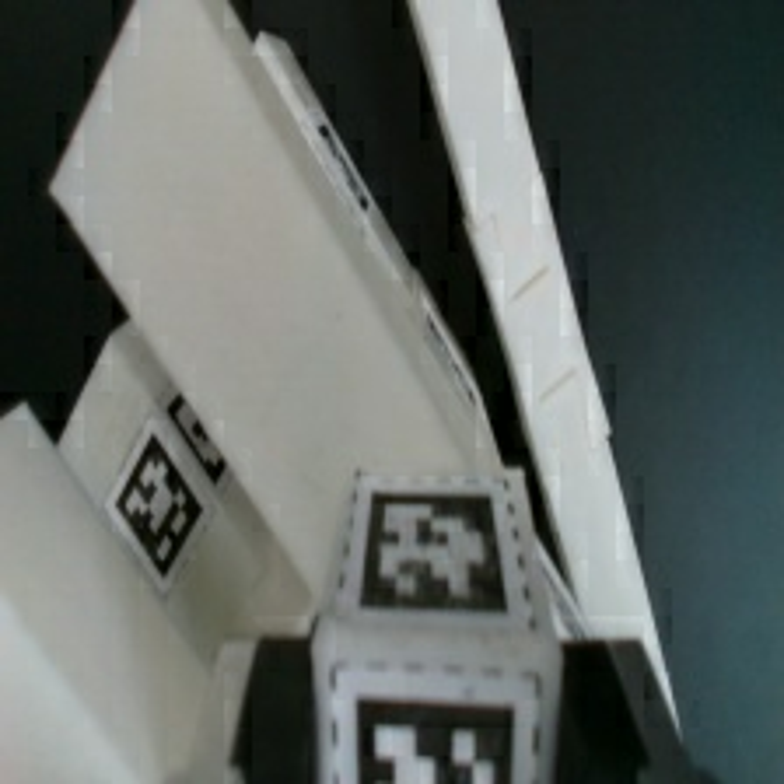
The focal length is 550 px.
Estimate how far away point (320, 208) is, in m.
0.095
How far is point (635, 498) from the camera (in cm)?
20.2
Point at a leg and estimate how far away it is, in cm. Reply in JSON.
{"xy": [428, 561], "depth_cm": 7.5}
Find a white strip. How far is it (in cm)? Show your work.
Location: (526, 246)
Endpoints: (512, 372), (586, 352)
Span in the image = sqrt((586 - 512)^2 + (372 - 352)^2) = 77 px
Actual span ≈ 2.2 cm
Distance from the camera = focal length * actual span / span in the image = 550 * 2.2 / 77 = 15.7 cm
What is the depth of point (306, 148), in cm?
10.9
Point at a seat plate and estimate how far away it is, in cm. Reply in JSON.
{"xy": [229, 211], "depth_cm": 9.4}
